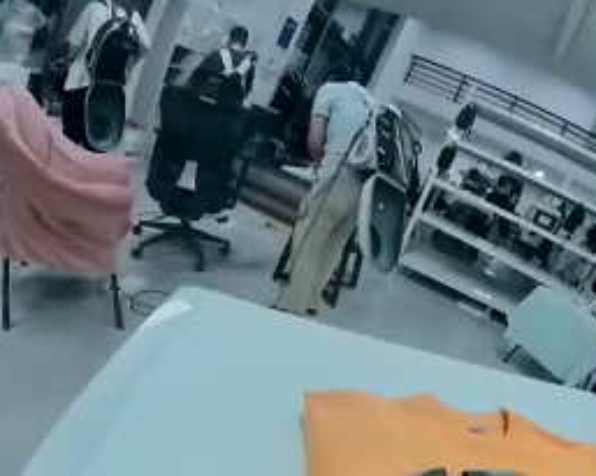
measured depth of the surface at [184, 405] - 1.0 ft
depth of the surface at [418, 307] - 8.9 ft
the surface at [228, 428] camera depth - 1.0 ft
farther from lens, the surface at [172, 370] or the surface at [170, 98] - the surface at [170, 98]
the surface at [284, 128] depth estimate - 20.3 ft
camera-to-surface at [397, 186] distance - 5.5 ft
